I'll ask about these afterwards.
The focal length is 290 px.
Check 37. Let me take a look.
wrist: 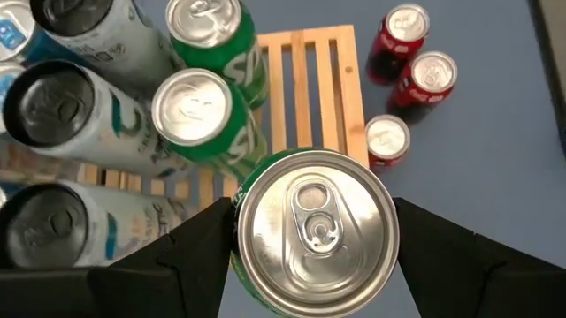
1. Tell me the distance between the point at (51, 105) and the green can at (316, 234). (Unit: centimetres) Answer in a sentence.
The actual distance between the point at (51, 105) and the green can at (316, 234) is close to 17.7 cm.
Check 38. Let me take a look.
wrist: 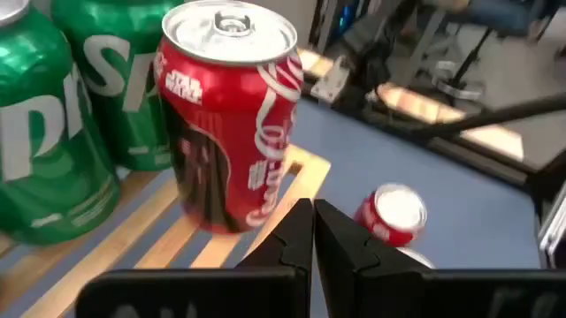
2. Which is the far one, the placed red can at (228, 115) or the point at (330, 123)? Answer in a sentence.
Between the point at (330, 123) and the placed red can at (228, 115), the one that lies farther from the camera is the point at (330, 123).
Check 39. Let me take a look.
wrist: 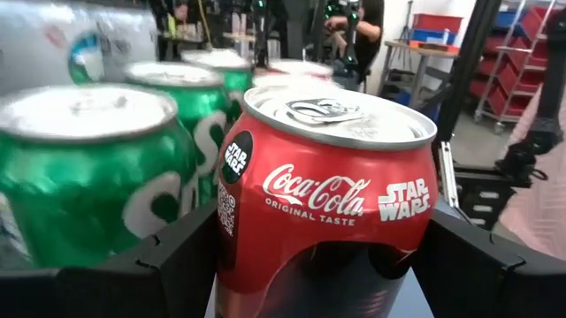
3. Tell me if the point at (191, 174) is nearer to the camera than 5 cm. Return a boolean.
false
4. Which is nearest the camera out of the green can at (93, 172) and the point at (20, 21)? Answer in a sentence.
Between the green can at (93, 172) and the point at (20, 21), the one more in the foreground is the green can at (93, 172).
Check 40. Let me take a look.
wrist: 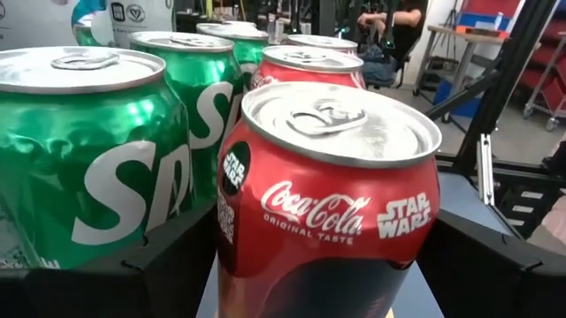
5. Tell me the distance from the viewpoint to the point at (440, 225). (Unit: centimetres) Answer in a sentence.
From where the picture was taken, the point at (440, 225) is about 8.3 cm away.
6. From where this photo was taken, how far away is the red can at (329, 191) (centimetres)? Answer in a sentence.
Looking through the camera, the red can at (329, 191) is about 6.5 cm away.
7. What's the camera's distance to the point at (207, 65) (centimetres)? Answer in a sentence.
In camera coordinates, the point at (207, 65) has a depth of 14.1 cm.
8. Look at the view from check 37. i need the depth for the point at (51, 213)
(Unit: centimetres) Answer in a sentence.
The point at (51, 213) has a depth from the camera of 15.6 cm.
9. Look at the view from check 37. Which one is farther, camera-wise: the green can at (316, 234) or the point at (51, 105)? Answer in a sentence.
Comparing how far the green can at (316, 234) and the point at (51, 105) are from the camera, the farther is the point at (51, 105).
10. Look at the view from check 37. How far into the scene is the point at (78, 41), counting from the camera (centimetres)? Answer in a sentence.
The range from the camera to the point at (78, 41) is 17.8 cm.
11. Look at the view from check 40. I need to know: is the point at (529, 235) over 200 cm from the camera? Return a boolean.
false
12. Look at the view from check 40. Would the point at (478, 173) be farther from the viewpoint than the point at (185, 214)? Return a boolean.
true
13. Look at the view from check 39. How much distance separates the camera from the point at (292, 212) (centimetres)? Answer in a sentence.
The point at (292, 212) lies at roughly 6.7 cm from the camera.
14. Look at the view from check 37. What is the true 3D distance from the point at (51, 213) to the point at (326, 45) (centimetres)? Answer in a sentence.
Between the point at (51, 213) and the point at (326, 45), the distance is 29.7 cm.
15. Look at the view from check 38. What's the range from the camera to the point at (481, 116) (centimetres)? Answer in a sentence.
From the lens, the point at (481, 116) is about 48.7 cm away.
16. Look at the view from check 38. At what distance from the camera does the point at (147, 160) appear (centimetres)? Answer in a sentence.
The distance from the camera to the point at (147, 160) is 17.7 cm.
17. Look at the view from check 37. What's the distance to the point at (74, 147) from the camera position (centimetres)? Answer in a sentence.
The depth of the point at (74, 147) is 16.5 cm.
